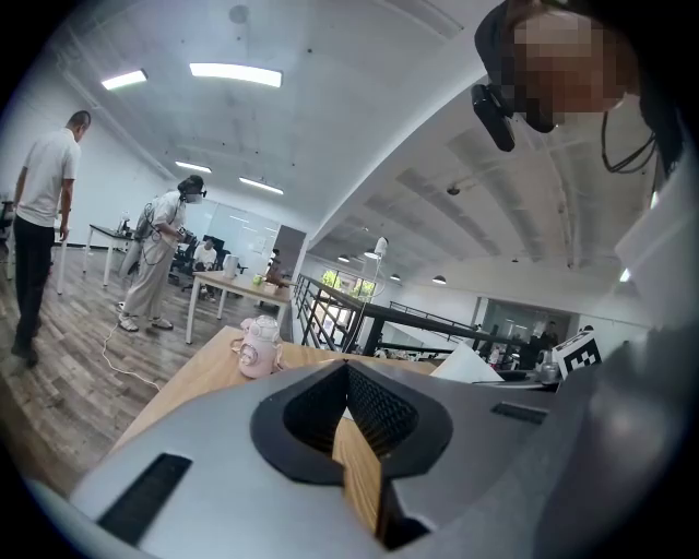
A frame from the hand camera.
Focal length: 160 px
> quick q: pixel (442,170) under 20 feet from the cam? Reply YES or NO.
YES
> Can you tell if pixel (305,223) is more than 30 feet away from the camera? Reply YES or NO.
NO
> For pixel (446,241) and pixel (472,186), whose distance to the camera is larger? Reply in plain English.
Pixel (446,241) is the farther one.
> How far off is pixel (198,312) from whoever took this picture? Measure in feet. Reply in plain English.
Maybe 6.7 feet.
